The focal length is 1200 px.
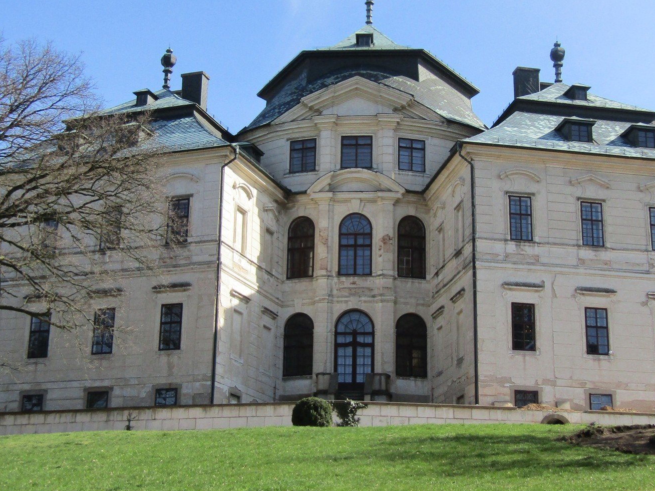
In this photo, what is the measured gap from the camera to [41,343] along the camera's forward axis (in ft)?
137

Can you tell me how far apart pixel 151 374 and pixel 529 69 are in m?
20.5

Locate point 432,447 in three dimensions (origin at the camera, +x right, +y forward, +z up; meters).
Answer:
(2.25, 25.80, -4.35)

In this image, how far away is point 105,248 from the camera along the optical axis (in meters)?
33.5

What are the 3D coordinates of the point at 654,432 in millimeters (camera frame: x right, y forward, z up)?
(7563, 27632, -4338)

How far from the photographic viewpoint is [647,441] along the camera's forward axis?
26.3 metres

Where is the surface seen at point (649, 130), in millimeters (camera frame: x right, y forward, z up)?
(11684, 43145, 4160)

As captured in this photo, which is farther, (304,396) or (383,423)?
(304,396)

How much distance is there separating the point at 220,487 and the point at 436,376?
2139cm

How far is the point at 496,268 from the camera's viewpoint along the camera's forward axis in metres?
39.5

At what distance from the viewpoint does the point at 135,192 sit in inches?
1176

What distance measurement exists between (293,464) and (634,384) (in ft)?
60.0

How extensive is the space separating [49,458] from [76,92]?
28.2 feet

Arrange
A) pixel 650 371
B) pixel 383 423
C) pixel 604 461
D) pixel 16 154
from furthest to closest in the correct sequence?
pixel 650 371 → pixel 383 423 → pixel 16 154 → pixel 604 461

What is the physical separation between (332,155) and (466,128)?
540cm

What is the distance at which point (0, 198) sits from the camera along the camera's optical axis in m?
29.8

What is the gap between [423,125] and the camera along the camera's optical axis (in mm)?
46097

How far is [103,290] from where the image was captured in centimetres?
4078

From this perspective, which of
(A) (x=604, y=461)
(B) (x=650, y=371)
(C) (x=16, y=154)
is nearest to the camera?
(A) (x=604, y=461)

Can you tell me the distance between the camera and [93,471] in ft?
81.3

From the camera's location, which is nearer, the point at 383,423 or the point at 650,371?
the point at 383,423

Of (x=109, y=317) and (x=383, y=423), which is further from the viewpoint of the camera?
(x=109, y=317)

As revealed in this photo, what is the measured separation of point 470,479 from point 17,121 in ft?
43.3
